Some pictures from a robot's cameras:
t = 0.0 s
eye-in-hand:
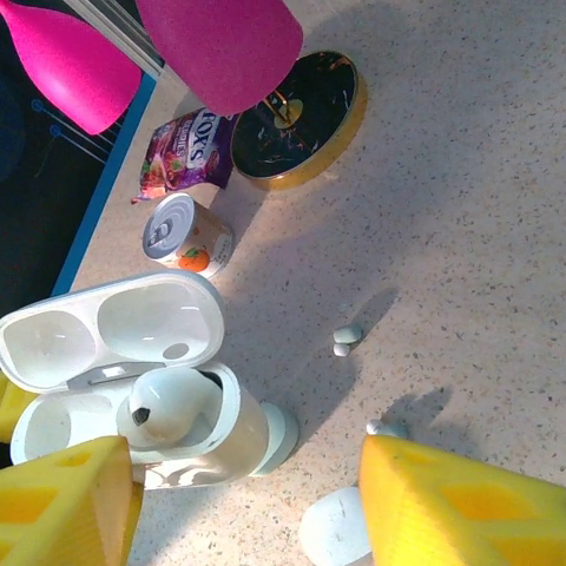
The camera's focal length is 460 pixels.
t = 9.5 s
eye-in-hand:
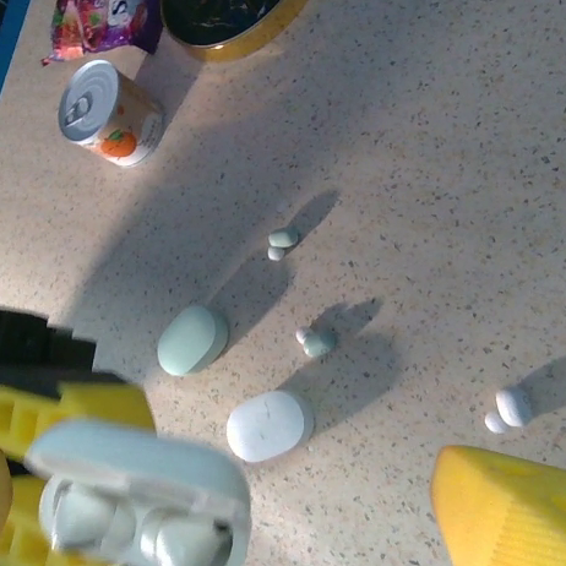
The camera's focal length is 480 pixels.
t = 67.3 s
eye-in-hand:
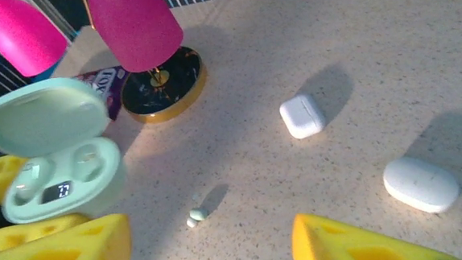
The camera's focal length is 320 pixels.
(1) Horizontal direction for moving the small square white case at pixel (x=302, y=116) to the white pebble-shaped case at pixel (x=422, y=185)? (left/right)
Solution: Right
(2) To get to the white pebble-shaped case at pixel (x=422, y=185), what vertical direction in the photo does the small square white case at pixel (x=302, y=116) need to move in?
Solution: Down
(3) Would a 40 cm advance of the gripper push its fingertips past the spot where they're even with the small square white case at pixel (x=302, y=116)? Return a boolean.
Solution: True
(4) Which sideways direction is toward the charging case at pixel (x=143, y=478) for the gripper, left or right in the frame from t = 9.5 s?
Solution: Left
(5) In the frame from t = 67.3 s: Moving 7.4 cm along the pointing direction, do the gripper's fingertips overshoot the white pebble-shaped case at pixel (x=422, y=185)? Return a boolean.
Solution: False
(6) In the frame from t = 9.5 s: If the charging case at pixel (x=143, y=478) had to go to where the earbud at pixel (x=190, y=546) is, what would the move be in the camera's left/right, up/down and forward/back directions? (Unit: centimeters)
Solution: 1.1 cm right, 1.8 cm down, 0.3 cm forward
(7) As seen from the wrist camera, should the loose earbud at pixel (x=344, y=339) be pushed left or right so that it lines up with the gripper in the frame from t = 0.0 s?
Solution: Left
